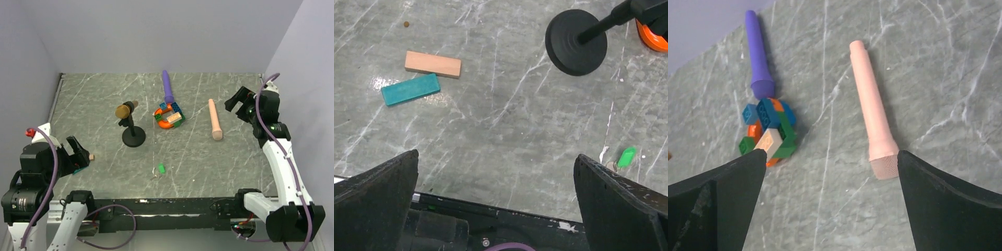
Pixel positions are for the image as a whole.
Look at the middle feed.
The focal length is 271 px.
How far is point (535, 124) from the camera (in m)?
0.430
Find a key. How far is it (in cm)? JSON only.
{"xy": [627, 157], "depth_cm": 45.2}
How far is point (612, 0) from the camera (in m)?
0.480
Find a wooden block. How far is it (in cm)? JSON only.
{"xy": [432, 64], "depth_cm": 37.7}
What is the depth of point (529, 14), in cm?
43.5
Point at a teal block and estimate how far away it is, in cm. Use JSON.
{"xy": [410, 89], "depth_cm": 37.1}
